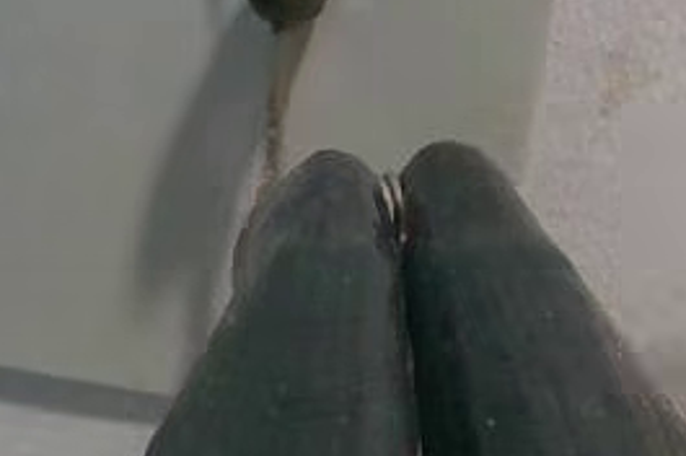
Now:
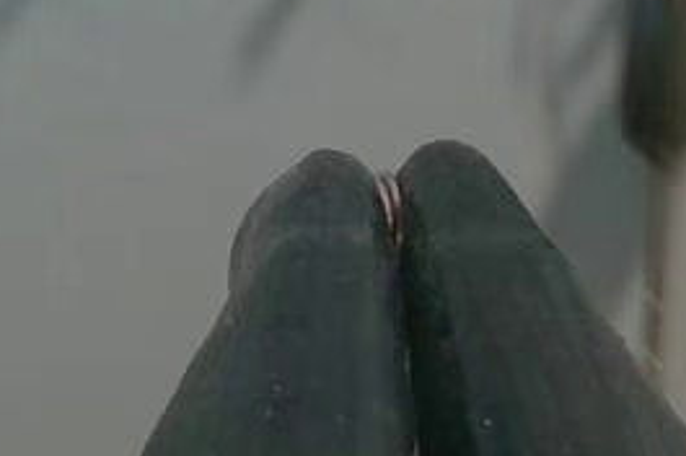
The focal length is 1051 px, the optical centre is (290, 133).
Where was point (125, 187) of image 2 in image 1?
out of view
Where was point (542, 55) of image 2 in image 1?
out of view
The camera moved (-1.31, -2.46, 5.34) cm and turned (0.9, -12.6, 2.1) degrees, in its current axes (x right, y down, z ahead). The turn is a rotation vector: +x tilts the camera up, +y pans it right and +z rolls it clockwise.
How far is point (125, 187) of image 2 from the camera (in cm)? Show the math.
In image 1: out of view, so can't triangulate
Depth by eye ≈ 22.1 cm
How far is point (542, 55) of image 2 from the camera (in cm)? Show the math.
In image 1: out of view, so can't triangulate
Depth by eye ≈ 18.6 cm
